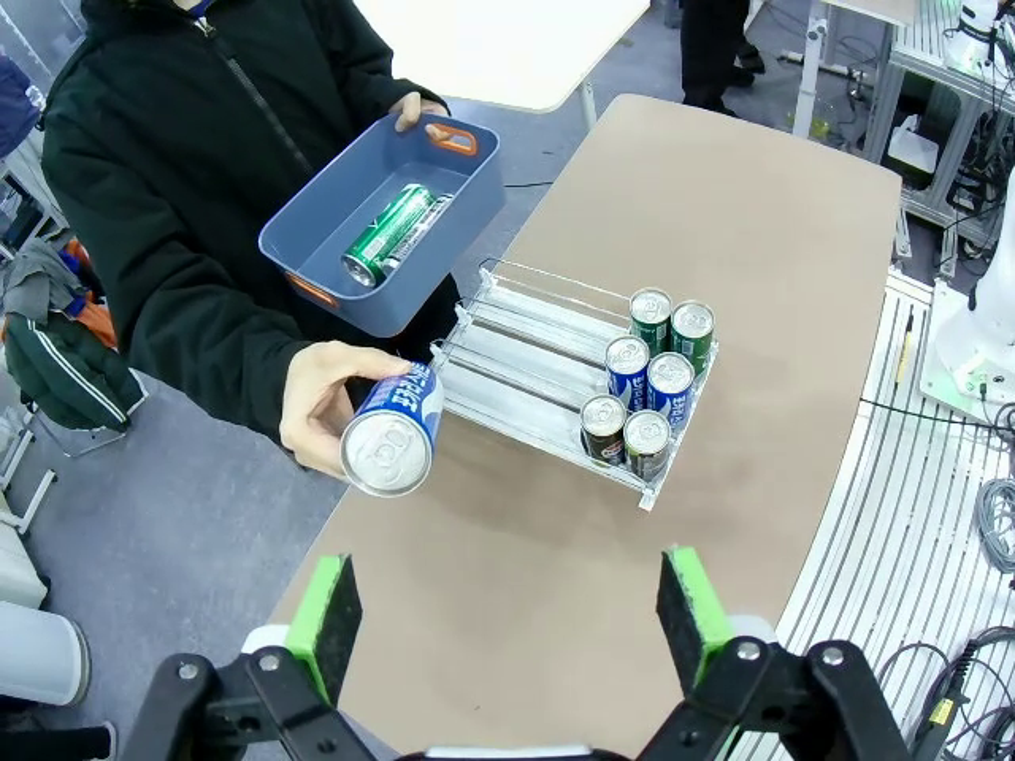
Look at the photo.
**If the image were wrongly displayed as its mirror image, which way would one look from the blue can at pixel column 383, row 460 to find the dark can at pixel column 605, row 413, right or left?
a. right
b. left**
b

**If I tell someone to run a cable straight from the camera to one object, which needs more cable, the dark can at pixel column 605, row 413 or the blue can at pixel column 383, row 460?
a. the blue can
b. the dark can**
b

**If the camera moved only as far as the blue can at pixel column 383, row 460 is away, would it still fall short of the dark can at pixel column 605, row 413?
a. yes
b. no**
a

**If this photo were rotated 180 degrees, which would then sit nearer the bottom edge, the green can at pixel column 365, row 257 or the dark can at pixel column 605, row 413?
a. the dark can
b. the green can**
b

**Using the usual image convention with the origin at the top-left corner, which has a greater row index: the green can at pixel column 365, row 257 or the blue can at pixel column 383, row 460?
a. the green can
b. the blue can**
b

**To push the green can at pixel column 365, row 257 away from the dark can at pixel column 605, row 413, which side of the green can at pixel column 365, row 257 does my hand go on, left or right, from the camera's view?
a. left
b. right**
b

